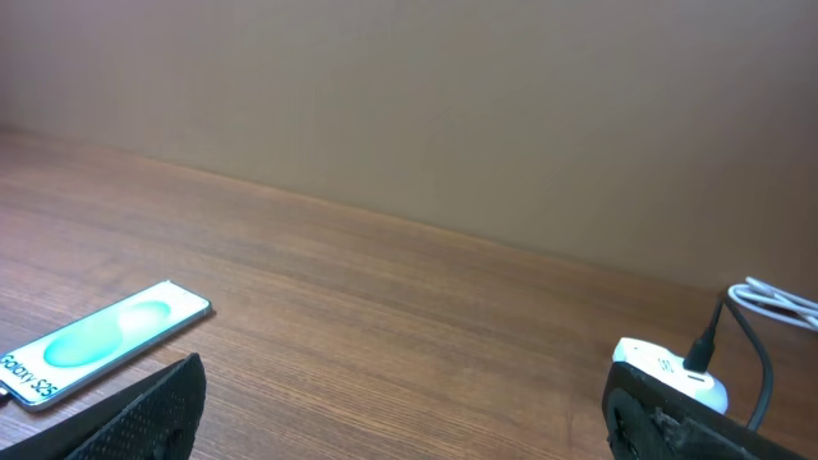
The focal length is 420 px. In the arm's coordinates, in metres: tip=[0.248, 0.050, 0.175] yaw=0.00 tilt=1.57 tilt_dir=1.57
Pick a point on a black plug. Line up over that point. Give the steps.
Black plug: pixel (702, 352)
Spot straight below the gripper: below the image
Gap right in the image: about 0.244 m
Gap up in the image: about 0.174 m
Image right, in the arm's axes = (cos(yaw), sin(yaw)) = (cos(0.00), sin(0.00)) = (1.000, 0.000)
Image up, in the arm's axes = (-sin(yaw), cos(yaw)) = (0.000, 1.000)
Move = gap right * image right + gap up * image up = 0.244 * (1.000, 0.000) + 0.174 * (0.000, 1.000) = (0.244, 0.174) m
New position = tip + move = (0.248, 0.050) + (0.244, 0.174) = (0.492, 0.224) m
Length of the move = sqrt(0.244^2 + 0.174^2) = 0.300 m
Lined up before moving (within 0.02 m)? 0.300 >= 0.02, so no
